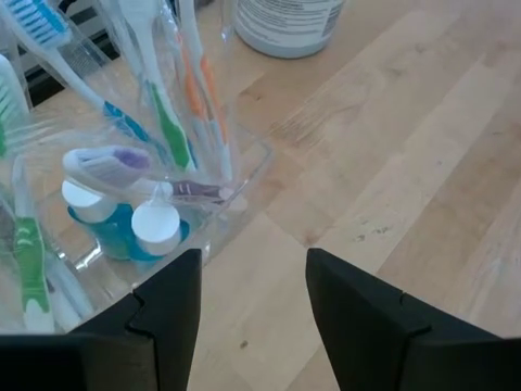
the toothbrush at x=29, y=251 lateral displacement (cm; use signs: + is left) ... 9
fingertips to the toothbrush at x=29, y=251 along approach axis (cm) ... 4
